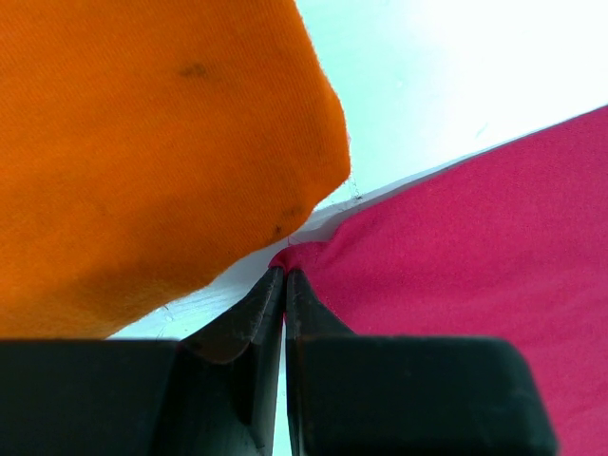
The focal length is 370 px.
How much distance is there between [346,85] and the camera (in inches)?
5.43

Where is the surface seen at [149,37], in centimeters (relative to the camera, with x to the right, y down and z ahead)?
(-2.5, -3.3, 6.2)

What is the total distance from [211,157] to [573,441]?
29.0 centimetres

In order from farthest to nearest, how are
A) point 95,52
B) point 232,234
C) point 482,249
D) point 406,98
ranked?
point 482,249 > point 406,98 > point 232,234 > point 95,52

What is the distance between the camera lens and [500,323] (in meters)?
0.195

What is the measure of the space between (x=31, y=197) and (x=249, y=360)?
4.9 centimetres

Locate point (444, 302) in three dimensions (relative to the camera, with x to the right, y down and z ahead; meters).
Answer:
(0.071, 0.034, 0.182)

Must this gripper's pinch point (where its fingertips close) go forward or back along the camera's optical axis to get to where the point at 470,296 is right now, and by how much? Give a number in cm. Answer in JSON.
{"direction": "forward", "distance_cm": 3.5}

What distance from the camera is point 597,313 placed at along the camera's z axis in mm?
200

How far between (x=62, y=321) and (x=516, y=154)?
0.571 feet

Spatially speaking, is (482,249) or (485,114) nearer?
(485,114)

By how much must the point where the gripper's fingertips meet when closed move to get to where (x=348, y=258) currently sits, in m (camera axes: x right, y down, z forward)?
(0.026, -0.006, 0.012)

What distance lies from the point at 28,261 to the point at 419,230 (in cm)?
14.1

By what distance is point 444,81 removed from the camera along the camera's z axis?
144 mm

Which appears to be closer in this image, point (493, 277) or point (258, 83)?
point (258, 83)

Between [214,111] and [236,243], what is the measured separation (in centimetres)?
2.9

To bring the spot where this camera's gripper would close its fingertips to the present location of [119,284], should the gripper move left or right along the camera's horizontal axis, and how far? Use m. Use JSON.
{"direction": "left", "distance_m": 0.034}

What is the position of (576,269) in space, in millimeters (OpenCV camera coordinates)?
(141, 18, 187)

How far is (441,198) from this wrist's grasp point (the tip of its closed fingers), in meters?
0.075

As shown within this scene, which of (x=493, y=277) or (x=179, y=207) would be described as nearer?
(x=179, y=207)

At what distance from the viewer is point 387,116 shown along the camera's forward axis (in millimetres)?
145

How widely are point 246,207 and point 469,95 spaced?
115 millimetres

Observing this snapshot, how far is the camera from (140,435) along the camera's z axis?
2.9cm

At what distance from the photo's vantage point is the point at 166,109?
6.7cm

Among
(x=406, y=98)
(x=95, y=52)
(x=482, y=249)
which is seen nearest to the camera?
(x=95, y=52)

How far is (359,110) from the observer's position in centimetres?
14.2

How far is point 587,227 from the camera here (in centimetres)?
18.0
